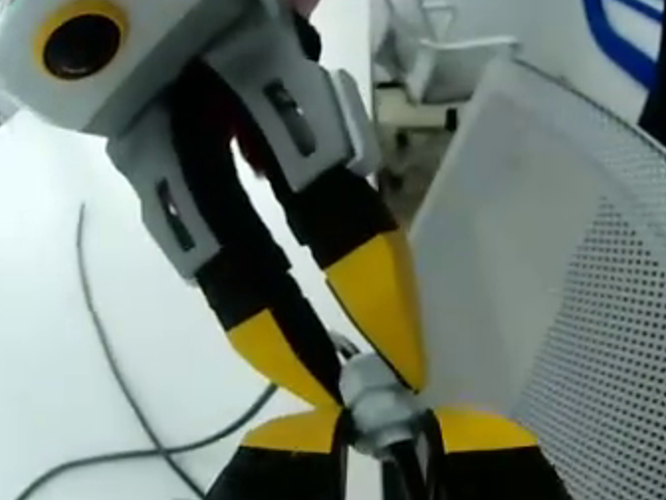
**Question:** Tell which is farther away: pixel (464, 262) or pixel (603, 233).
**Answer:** pixel (464, 262)

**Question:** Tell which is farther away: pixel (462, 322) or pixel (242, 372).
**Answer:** pixel (242, 372)

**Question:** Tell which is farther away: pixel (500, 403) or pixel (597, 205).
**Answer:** pixel (500, 403)

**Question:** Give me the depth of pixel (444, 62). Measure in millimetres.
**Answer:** 1164

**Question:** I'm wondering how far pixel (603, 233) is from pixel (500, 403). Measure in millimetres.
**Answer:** 116

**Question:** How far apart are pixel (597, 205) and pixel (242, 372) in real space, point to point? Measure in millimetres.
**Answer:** 296

